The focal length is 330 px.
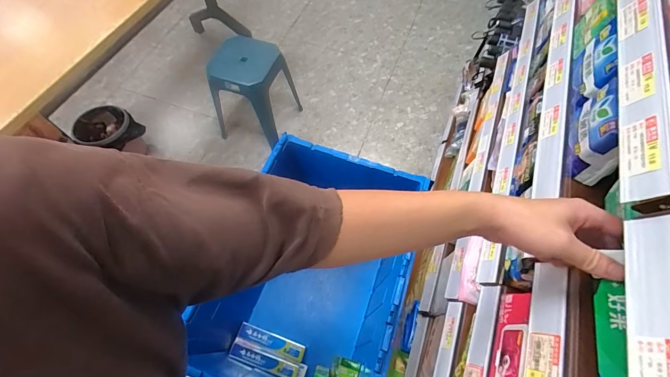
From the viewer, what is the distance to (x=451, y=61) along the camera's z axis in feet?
7.702

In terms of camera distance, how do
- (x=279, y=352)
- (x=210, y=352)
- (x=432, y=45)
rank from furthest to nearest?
(x=432, y=45), (x=279, y=352), (x=210, y=352)

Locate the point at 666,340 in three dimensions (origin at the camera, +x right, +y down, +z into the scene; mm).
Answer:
(232, 106, 230)

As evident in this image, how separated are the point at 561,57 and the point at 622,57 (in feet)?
0.837

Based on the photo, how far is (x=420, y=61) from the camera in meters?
2.427

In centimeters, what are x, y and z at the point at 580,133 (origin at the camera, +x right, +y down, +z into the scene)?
(34.4, -7.8, 45.5)

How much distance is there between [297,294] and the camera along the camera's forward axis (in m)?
1.079

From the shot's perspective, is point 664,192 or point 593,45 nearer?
point 664,192

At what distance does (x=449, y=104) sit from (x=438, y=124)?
20.0cm

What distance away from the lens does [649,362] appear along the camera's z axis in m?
0.232

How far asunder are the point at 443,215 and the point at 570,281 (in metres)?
0.162

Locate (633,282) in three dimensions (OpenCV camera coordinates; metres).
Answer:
(0.245, 0.076, 0.269)

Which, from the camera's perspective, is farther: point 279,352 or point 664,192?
point 279,352

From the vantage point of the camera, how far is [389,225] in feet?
1.211

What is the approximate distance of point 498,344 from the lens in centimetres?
49.2

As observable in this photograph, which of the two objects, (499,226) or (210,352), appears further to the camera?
(210,352)

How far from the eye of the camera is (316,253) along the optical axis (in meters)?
0.357

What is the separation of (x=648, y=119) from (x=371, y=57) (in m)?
2.243

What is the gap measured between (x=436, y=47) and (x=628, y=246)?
2.504 metres

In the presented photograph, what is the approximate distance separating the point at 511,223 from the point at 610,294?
10.6cm

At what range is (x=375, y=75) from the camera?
7.286 feet

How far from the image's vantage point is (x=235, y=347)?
0.914m

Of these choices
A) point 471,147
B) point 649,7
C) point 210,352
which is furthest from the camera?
point 471,147
